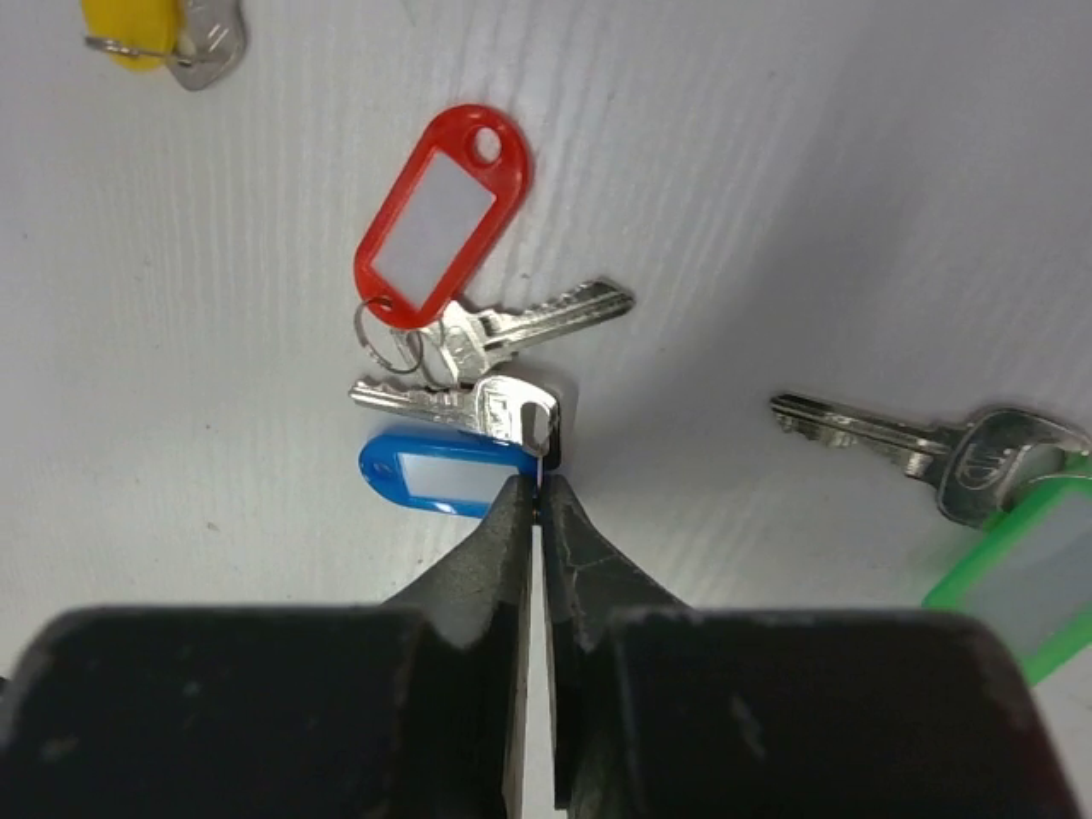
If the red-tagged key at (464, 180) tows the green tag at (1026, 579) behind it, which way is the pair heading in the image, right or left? left
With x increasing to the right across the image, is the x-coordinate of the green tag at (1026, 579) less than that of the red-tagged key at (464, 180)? no
